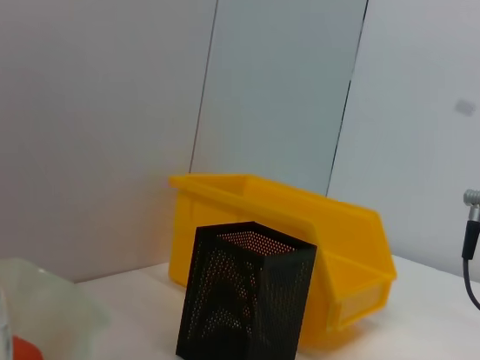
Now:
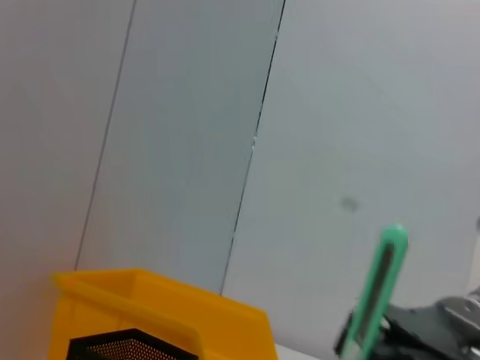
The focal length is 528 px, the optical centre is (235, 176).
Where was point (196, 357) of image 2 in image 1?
[315, 247]
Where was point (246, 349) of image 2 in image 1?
[359, 247]
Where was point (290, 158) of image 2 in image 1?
[399, 61]
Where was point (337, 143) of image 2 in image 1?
[454, 41]
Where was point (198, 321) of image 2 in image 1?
[309, 221]
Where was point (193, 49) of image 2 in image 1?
out of view
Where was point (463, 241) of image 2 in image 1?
out of view
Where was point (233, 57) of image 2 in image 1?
out of view
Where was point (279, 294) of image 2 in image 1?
[386, 203]
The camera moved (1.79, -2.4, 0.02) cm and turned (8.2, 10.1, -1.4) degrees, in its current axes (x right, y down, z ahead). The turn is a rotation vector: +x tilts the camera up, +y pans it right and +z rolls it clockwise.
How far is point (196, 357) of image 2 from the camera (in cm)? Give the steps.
In image 1: (315, 247)
Lens distortion: small
With the camera's turn undone = (315, 247) rotated by (-8.2, -10.1, 1.4) degrees = (219, 326)
Disparity in y = 326 - 357 = -31 px
Pixels from centre = 326 - 176 = 150 px
Depth = (focal length * move down - pixels from centre * move ahead) / disparity = (528 * (-2.4) - 150 * 0.02) / (-31) = (-1267.2 - 3) / (-31) = -1270.2 / (-31) = 41.0 cm
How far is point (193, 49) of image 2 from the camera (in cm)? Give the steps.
In image 1: out of view, so can't triangulate
Depth by eye: about 76.5 cm
